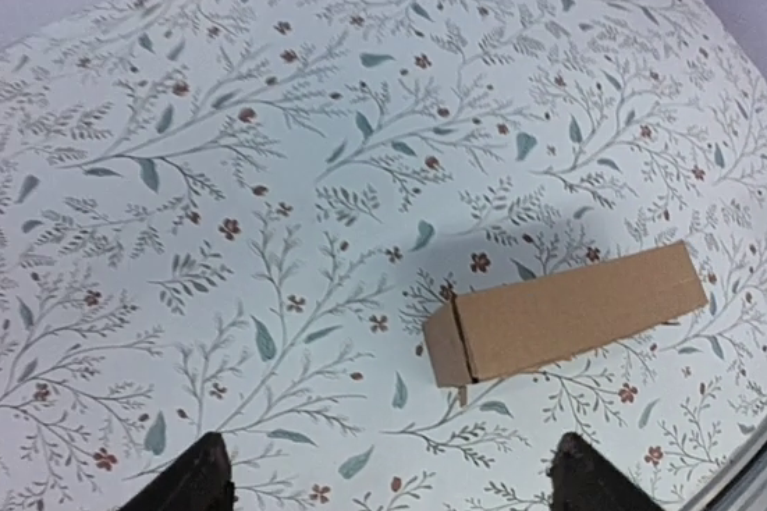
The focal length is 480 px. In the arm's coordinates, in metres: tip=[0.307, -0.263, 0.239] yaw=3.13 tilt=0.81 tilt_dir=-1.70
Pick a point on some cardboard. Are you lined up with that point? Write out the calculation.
Cardboard: at (525, 325)
Where the gripper would land if lowered straight down: (349, 417)
Offset right in the image ~ 0.097 m
Offset up in the image ~ 0.055 m
Image right, in the arm's axes = (cos(yaw), sin(yaw)) = (cos(3.13), sin(3.13)) = (-1.000, 0.012)
Image up, in the arm's axes = (-sin(yaw), cos(yaw)) = (-0.012, -1.000)
Move = offset right * image right + offset up * image up = 0.097 * (-1.000, 0.012) + 0.055 * (-0.012, -1.000) = (-0.098, -0.054) m
New position = tip + move = (0.307, -0.263) + (-0.098, -0.054) = (0.209, -0.317) m
Distance to move = sqrt((-0.098)**2 + (-0.054)**2) = 0.112 m
Lined up (within 0.02 m)? 0.112 >= 0.02, so no
